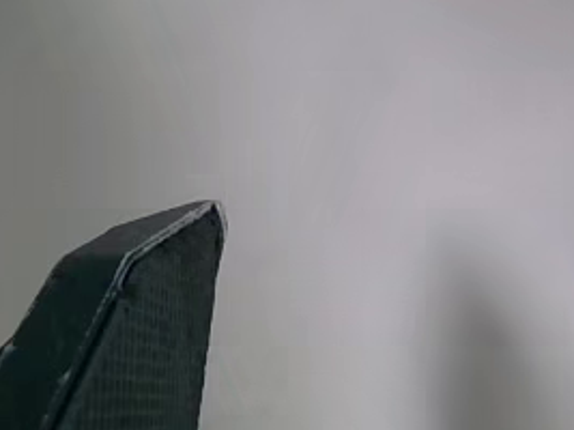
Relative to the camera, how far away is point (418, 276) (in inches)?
6.81

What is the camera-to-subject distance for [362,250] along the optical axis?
0.584ft

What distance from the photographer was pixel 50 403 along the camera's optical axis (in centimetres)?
6.4

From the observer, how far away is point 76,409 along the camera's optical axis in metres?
0.065

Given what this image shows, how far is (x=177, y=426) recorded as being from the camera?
8.5cm

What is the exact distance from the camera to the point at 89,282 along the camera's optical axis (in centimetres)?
7.4

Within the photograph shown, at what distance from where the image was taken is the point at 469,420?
15.4cm

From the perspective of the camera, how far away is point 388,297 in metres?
0.171

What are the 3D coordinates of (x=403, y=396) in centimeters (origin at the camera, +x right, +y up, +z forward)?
(2.2, -3.3, 15.8)

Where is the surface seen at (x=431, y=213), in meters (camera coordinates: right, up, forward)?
(0.031, 0.000, 0.181)

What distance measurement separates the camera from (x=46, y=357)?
0.067m
